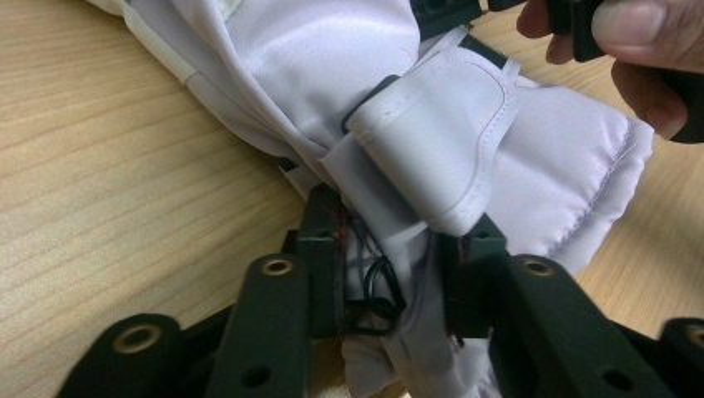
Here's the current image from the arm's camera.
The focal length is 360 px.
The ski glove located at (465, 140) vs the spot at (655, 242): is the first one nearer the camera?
Yes.
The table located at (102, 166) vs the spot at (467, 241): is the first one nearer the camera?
No.
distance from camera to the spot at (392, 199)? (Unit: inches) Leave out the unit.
3.3
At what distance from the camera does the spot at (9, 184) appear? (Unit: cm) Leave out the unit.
9.4
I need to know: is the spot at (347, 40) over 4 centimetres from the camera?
Yes.
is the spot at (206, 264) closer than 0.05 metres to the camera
No.
